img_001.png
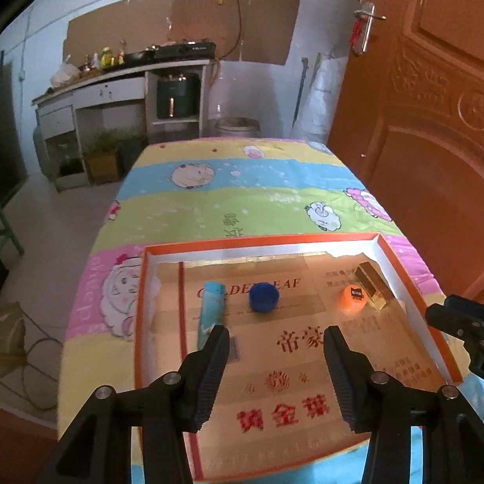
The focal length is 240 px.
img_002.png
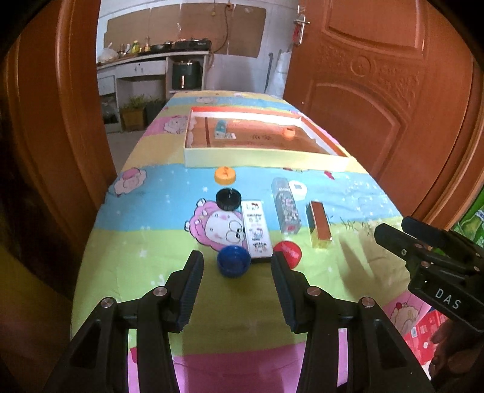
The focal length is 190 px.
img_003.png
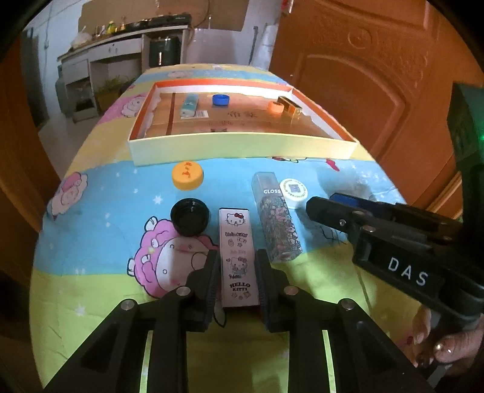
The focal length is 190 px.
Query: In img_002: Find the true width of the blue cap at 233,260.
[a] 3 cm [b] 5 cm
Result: a
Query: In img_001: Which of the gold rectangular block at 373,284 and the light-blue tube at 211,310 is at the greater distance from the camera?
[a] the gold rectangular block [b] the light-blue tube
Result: a
